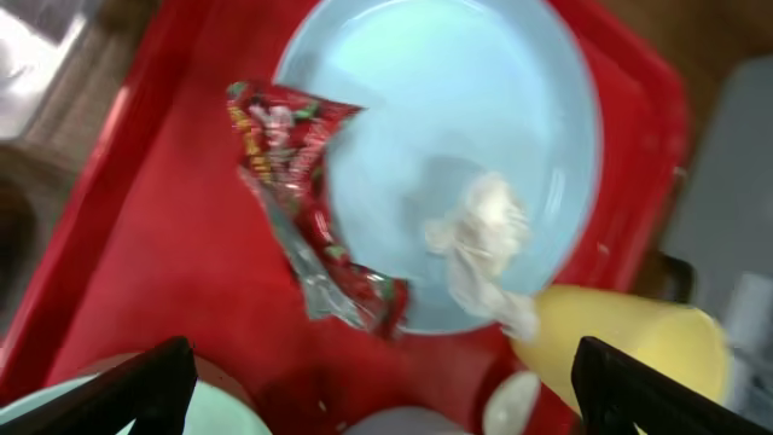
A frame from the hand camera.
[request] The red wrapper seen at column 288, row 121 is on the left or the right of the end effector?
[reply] left
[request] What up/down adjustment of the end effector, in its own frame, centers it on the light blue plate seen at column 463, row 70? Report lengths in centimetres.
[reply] up 5.1cm
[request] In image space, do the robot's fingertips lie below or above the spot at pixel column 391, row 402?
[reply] above
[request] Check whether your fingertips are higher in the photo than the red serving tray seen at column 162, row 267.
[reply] no
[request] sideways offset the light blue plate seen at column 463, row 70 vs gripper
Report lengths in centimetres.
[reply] right 4.2cm
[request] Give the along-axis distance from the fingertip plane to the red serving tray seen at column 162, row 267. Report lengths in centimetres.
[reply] approx. 7.7cm
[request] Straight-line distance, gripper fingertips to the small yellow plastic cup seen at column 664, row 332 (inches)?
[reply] approx. 6.0in
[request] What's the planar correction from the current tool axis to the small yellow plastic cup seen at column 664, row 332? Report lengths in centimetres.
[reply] right 12.8cm and down 5.3cm
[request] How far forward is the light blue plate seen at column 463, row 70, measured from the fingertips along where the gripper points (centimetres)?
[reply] approx. 15.5cm
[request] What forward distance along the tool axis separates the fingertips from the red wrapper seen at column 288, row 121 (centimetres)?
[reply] approx. 8.2cm
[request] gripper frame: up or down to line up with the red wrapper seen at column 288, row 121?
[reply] up
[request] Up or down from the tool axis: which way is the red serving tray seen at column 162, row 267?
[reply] down
